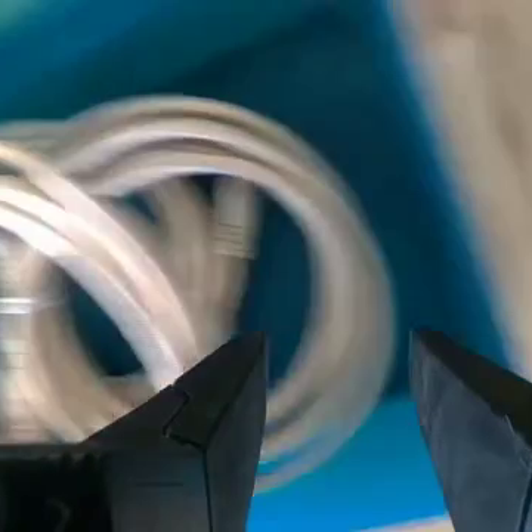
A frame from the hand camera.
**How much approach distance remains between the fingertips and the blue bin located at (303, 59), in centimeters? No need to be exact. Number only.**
11

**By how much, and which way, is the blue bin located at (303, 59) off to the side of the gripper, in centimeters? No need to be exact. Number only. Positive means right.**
-1

